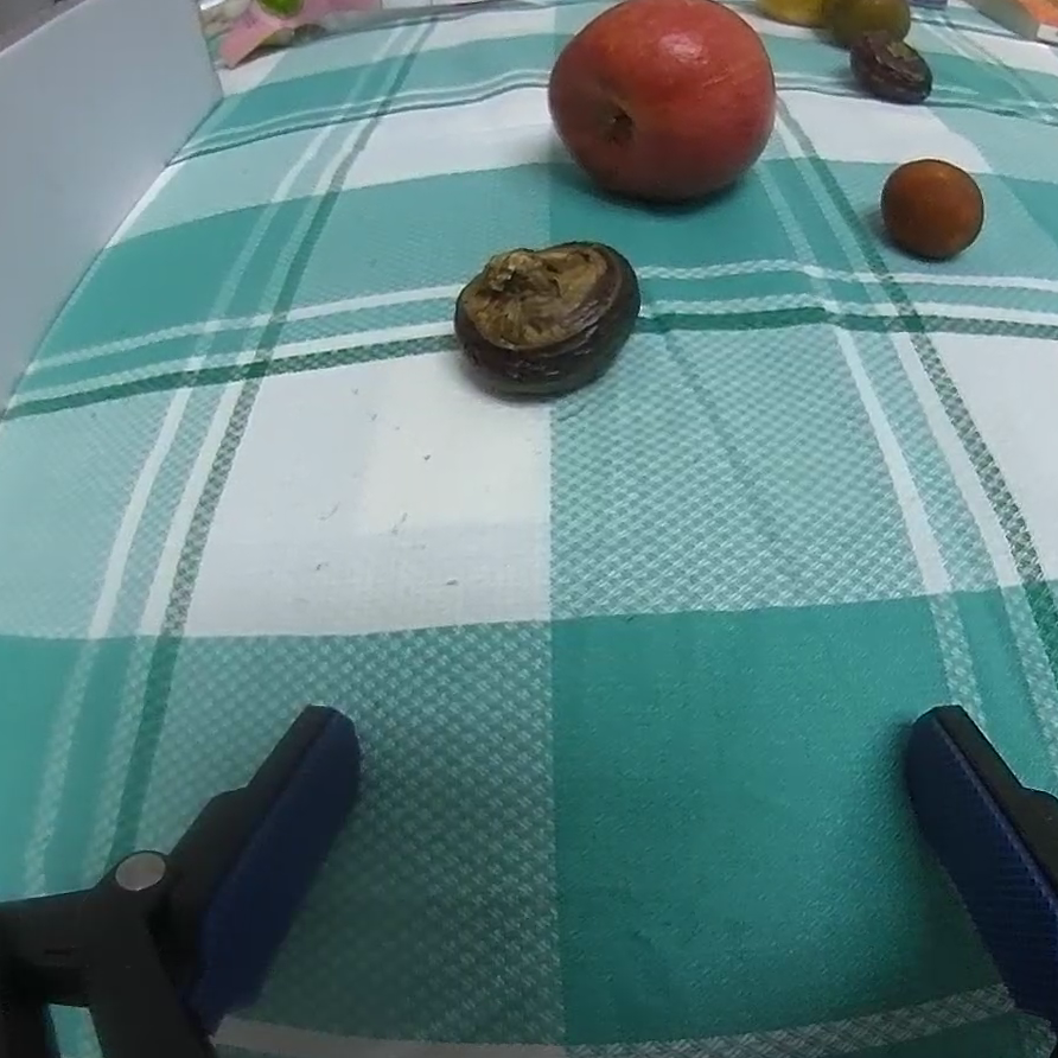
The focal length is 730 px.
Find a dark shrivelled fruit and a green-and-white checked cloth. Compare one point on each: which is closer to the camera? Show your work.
Dark shrivelled fruit: at (545, 320), depth ≈ 14.8 cm
Green-and-white checked cloth: at (630, 979), depth ≈ 9.0 cm
Depths: 9.0 < 14.8
Closer to the camera: green-and-white checked cloth
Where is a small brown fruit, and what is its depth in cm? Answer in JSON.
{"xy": [932, 202], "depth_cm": 18.1}
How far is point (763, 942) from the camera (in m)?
0.092
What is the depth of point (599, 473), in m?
0.147
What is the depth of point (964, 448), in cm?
14.9
